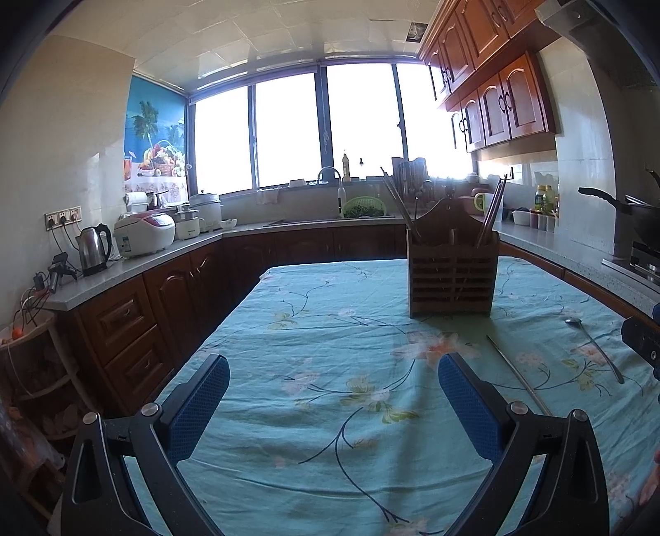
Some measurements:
Question: What is the distance between the camera and the chopstick @ (526,385)?
Answer: 19 cm

Question: what depth is the spot at pixel (132,270) at
Answer: 75 cm

Question: I'd like the distance from the camera to the spot at pixel (155,93).
Answer: 127 cm

